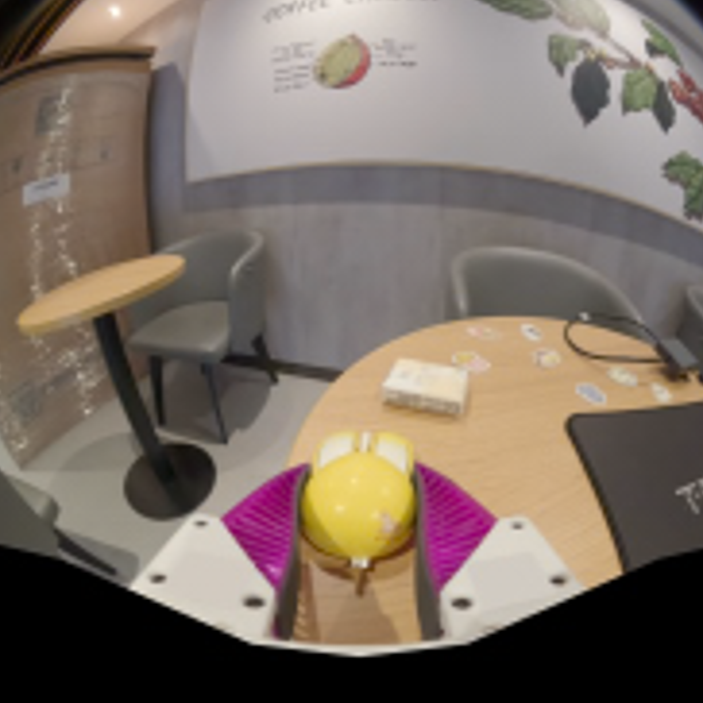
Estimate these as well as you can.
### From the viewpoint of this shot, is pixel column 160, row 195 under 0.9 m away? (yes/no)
No

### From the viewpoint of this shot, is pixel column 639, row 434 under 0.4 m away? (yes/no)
Yes

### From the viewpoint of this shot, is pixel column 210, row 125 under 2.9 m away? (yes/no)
Yes

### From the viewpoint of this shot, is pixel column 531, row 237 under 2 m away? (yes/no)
Yes

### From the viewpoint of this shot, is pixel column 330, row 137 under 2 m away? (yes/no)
Yes

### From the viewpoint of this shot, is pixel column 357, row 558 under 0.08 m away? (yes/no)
No

